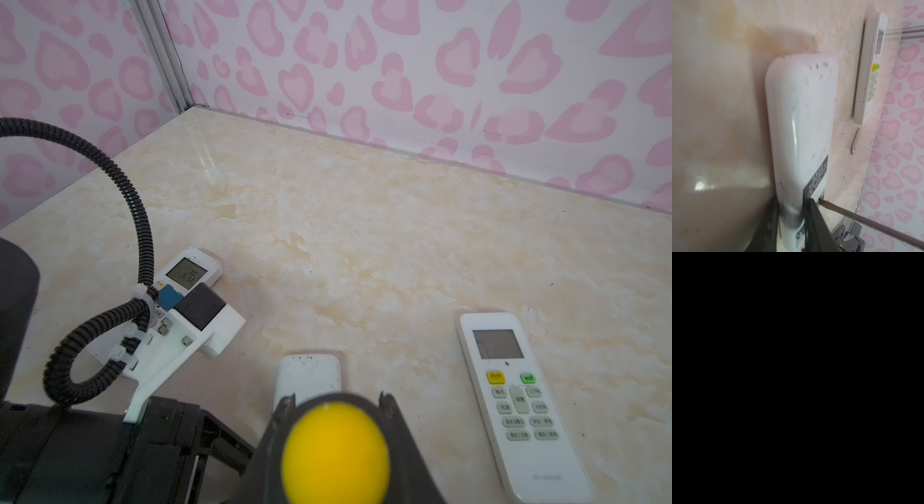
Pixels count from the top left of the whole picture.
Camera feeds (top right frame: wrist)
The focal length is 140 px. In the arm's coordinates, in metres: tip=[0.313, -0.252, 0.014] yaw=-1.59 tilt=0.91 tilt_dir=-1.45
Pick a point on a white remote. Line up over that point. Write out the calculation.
White remote: at (800, 122)
Where the gripper would land: (790, 207)
Offset right in the image ≈ -0.005 m (measured parallel to the ground, though from here the point appears right of the landing spot)
Offset up in the image ≈ 0.060 m
Image right, in the arm's axes = (cos(yaw), sin(yaw)) = (cos(-1.59), sin(-1.59)) = (-0.019, -1.000)
Image up, in the arm's axes = (-sin(yaw), cos(yaw)) = (1.000, -0.019)
Move = offset right × image right + offset up × image up = -0.005 × (-0.019, -1.000) + 0.060 × (1.000, -0.019) = (0.060, 0.004) m
New position = tip + move = (0.313, -0.252) + (0.060, 0.004) = (0.373, -0.248) m
Length of the move = √(0.060² + 0.004²) = 0.060 m
Lined up to begin with (within 0.02 m)? 0.060 ≥ 0.02, so no
